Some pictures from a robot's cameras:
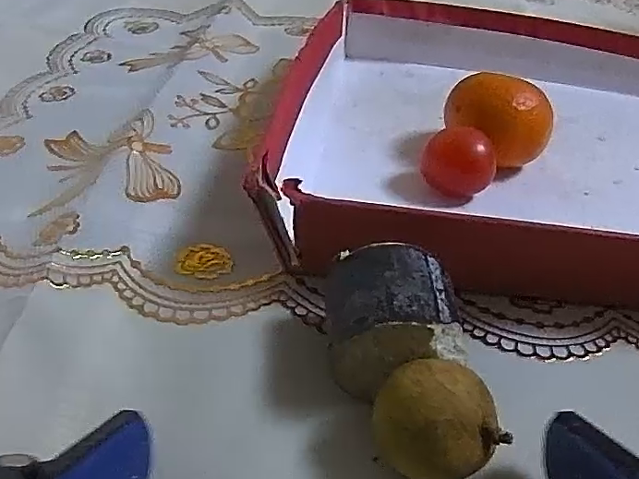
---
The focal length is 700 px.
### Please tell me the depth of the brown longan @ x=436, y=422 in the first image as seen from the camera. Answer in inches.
The depth at the brown longan @ x=436, y=422 in the first image is 5.8 inches.

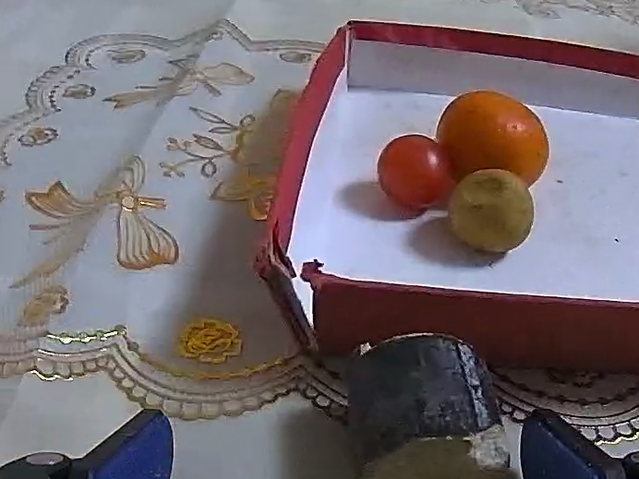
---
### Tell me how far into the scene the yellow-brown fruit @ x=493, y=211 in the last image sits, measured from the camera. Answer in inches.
The range from the camera to the yellow-brown fruit @ x=493, y=211 in the last image is 8.7 inches.

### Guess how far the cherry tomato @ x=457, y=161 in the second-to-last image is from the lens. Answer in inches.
From where the picture was taken, the cherry tomato @ x=457, y=161 in the second-to-last image is about 9.7 inches away.

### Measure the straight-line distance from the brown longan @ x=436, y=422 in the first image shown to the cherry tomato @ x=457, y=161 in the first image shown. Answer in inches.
The straight-line distance between the brown longan @ x=436, y=422 in the first image shown and the cherry tomato @ x=457, y=161 in the first image shown is 4.8 inches.

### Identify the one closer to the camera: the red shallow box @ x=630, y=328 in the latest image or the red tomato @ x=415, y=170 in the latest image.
Measured from the camera, the closer of the red shallow box @ x=630, y=328 in the latest image and the red tomato @ x=415, y=170 in the latest image is the red shallow box.

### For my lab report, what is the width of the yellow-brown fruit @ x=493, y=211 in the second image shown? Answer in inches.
The estimated width of the yellow-brown fruit @ x=493, y=211 in the second image shown is 1.2 inches.

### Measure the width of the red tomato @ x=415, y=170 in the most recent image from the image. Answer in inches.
To grasp the red tomato @ x=415, y=170 in the most recent image, the gripper must open about 1.0 inches.

